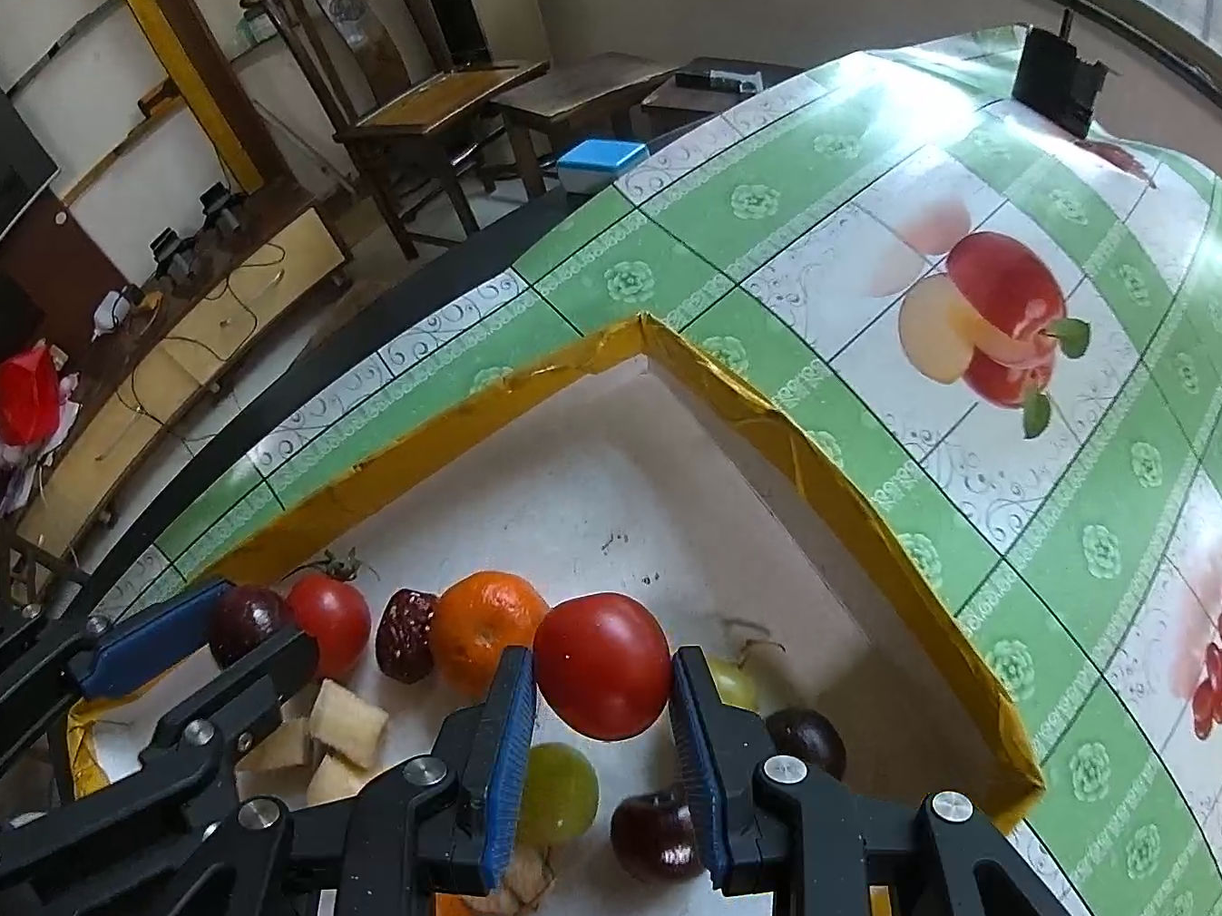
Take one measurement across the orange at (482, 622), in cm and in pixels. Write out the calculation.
Actual size ≈ 3.4 cm
Endpoints: (439, 669), (524, 579)
Size in the image = √((524 - 439)² + (669 - 579)²) = 124 px
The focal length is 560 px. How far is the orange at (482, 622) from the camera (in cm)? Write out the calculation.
Depth = focal length · actual size / size in the image = 560 · 3.4 / 124 = 15.4 cm
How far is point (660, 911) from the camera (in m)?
0.131
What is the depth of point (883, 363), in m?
0.179
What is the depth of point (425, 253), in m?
1.461
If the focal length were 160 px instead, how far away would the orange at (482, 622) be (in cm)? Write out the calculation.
Depth = focal length · actual size / size in the image = 160 · 3.4 / 124 = 4.4 cm
